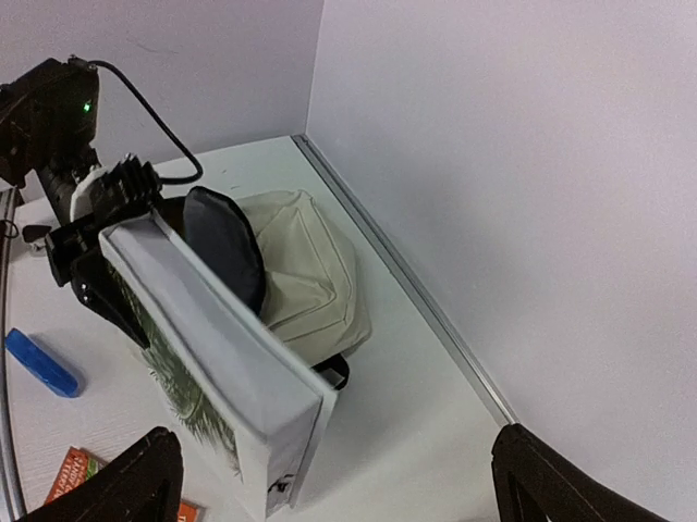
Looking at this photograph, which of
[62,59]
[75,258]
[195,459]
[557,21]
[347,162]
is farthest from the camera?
[347,162]

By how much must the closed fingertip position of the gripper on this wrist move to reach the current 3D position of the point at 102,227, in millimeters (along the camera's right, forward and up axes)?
(-174, 139, 76)

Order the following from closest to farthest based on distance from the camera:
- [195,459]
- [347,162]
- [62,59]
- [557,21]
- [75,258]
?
[75,258], [557,21], [195,459], [62,59], [347,162]

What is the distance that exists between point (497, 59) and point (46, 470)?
824 millimetres

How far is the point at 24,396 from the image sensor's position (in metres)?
0.408

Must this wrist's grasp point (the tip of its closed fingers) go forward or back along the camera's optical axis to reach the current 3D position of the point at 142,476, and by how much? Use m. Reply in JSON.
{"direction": "back", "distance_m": 0.026}

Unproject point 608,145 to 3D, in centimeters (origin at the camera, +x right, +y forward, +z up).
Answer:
(28.4, 31.6, 12.4)

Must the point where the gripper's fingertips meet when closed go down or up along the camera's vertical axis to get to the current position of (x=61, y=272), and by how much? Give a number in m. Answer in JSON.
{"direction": "up", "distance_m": 0.043}

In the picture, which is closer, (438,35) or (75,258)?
(75,258)

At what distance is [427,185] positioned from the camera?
23.86 inches

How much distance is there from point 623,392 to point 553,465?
43.9 cm

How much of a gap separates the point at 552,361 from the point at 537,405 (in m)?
0.091

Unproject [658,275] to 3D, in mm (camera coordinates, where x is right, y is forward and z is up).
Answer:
(337, 299, -15)

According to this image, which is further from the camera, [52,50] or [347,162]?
[347,162]

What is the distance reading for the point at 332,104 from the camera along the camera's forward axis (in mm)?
798

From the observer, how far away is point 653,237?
0.971ft

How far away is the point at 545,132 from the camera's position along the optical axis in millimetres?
383

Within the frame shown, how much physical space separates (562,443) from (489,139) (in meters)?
0.467

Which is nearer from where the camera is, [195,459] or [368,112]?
[195,459]

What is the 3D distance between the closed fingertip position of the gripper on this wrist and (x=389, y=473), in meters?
0.438

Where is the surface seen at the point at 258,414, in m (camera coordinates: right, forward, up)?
(-0.044, 0.189, -0.083)

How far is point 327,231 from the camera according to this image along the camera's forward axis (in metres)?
0.636

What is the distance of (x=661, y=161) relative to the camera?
267 millimetres

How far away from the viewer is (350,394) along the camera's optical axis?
1.721ft

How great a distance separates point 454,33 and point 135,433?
0.712 meters

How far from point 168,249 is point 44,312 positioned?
0.468 m

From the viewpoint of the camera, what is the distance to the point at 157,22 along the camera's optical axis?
0.562 meters
